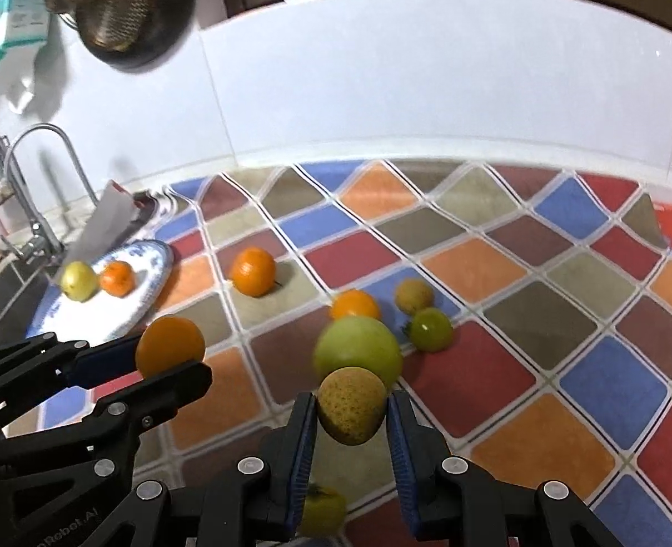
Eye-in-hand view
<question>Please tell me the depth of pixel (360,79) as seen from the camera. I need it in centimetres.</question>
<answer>34.0 centimetres.</answer>
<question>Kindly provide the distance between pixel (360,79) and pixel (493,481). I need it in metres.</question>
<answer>0.385 metres.</answer>
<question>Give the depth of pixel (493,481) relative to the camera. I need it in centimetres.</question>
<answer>6.3 centimetres.</answer>
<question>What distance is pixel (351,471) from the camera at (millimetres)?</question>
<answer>160 millimetres.</answer>
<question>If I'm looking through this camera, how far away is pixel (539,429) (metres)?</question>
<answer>0.154 metres.</answer>
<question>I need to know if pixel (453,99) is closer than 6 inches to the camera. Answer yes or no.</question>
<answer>No.</answer>
